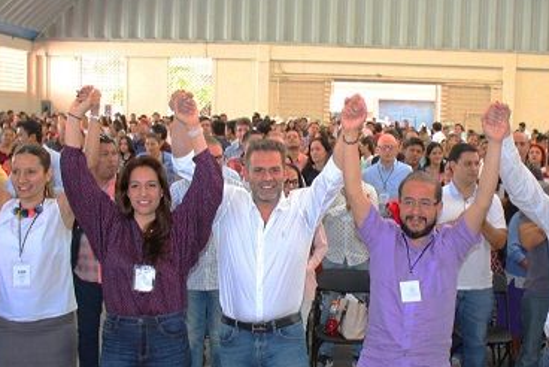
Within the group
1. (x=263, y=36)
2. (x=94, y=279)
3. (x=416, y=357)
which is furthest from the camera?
(x=263, y=36)

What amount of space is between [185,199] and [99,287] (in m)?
2.10

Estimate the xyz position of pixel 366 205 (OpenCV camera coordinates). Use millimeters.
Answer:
(411, 97, 3500)

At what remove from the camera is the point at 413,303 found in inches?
133

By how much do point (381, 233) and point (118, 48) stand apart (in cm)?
2139

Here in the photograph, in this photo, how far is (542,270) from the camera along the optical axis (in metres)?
5.07

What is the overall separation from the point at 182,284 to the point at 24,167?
2.89 ft

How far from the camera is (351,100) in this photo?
11.0ft

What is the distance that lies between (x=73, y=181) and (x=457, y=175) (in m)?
2.84

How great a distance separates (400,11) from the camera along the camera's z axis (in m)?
23.1

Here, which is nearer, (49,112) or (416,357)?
(416,357)

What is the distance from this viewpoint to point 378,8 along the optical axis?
23.1 meters

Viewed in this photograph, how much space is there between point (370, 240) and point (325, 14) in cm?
2034

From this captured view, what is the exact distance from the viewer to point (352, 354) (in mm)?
6559

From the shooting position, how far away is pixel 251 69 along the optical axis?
23.3m

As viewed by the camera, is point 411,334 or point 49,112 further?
point 49,112

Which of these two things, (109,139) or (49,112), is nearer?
(109,139)

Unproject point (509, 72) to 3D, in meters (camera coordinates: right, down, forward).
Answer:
(6.89, -3.26, 22.87)

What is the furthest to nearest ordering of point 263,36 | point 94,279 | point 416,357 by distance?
point 263,36, point 94,279, point 416,357

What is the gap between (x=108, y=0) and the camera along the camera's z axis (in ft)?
78.0

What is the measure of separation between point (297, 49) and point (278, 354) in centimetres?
2033

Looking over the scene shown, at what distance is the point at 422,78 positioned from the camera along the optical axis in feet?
76.0

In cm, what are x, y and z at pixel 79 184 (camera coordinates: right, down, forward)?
(-82, 0, 335)
